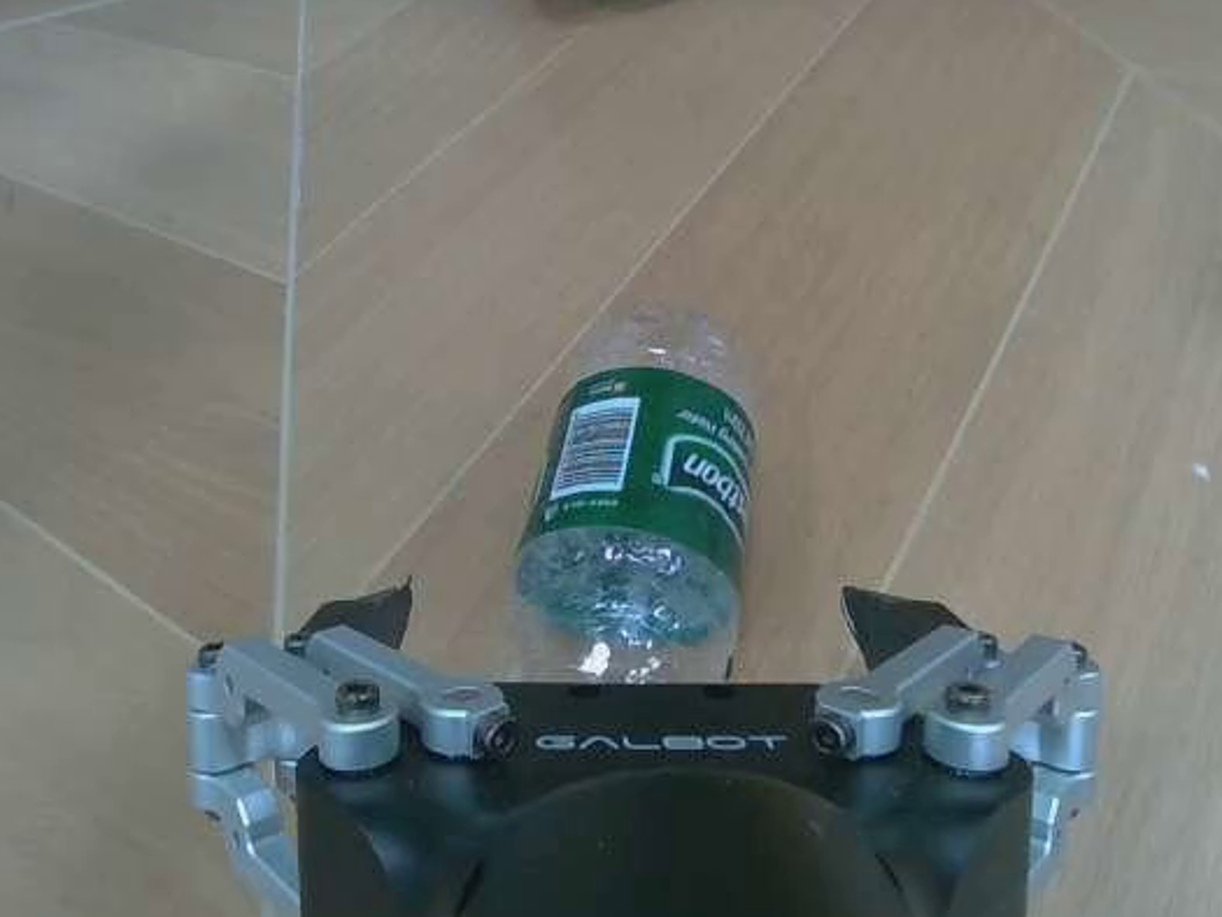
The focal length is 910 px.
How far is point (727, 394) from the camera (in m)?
0.255
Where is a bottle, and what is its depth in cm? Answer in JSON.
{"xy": [634, 538], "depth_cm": 21.5}
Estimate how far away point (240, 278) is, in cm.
41.5
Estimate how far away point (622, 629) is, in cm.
21.2
